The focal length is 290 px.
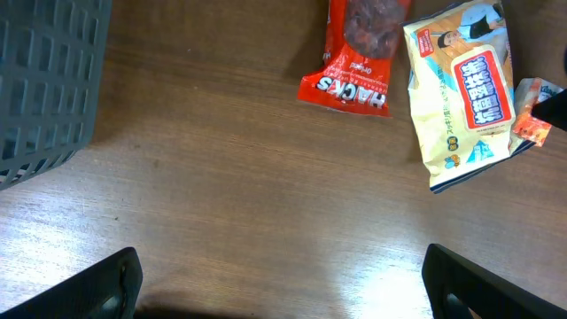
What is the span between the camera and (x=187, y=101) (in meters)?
0.362

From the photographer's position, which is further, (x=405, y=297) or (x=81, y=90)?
(x=405, y=297)

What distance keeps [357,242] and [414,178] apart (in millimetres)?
118

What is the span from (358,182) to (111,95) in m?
0.336

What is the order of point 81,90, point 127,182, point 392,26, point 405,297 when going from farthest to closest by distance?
1. point 405,297
2. point 127,182
3. point 392,26
4. point 81,90

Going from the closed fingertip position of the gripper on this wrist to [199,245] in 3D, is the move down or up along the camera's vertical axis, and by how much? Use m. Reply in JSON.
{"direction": "down", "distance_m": 0.082}

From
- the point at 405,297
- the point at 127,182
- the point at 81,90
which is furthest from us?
the point at 405,297

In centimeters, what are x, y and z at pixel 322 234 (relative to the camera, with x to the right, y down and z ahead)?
(5.1, 10.2, 39.6)

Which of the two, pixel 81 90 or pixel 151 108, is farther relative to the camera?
pixel 151 108

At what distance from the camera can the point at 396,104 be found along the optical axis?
379 mm

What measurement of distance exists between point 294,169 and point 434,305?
11.66 inches

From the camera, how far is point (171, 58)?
0.354m

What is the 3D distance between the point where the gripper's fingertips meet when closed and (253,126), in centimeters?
28.9

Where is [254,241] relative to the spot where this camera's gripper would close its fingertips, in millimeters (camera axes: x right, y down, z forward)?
(-40, 76, 296)

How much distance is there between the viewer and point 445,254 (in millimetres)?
86

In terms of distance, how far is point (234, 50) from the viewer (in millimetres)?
357

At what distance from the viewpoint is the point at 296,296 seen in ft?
1.329

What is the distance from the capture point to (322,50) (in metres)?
0.364

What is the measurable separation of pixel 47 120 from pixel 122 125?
4.06 inches

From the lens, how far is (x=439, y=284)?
0.086 meters

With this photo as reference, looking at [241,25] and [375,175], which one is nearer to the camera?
[241,25]

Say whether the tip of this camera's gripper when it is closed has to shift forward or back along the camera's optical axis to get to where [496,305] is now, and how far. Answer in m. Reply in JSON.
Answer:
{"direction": "back", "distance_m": 0.030}

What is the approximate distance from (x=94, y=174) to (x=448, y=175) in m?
0.452

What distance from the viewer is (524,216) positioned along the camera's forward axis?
1.349ft

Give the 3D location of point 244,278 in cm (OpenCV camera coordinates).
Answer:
(-5.6, 16.4, 39.7)

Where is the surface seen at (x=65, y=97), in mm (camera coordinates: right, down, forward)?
(-213, -61, 276)

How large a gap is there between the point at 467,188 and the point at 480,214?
0.046 m
